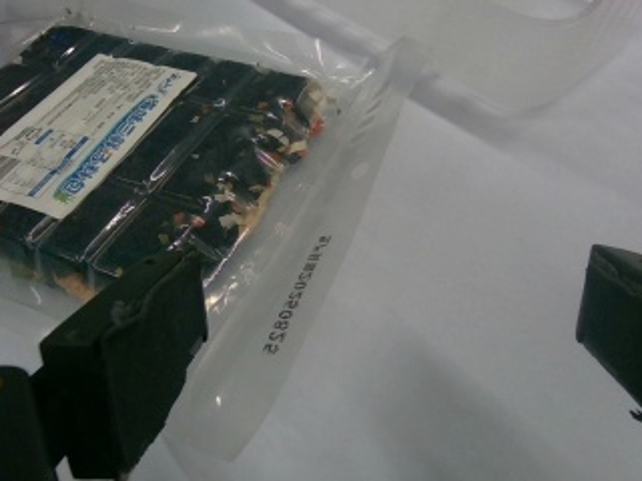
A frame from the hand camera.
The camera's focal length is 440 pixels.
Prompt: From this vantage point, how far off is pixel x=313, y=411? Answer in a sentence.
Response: From the viewpoint of this photo, pixel x=313, y=411 is 142 millimeters away.

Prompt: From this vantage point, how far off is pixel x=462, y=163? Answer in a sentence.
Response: From the viewpoint of this photo, pixel x=462, y=163 is 194 millimeters away.

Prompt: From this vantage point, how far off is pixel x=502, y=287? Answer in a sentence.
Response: From the viewpoint of this photo, pixel x=502, y=287 is 159 millimeters away.

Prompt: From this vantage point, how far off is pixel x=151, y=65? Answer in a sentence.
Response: From the viewpoint of this photo, pixel x=151, y=65 is 223 millimeters away.

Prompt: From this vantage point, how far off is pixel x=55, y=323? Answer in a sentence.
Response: From the viewpoint of this photo, pixel x=55, y=323 is 167 millimeters away.

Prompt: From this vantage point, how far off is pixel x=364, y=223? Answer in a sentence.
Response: From the viewpoint of this photo, pixel x=364, y=223 is 181 millimeters away.

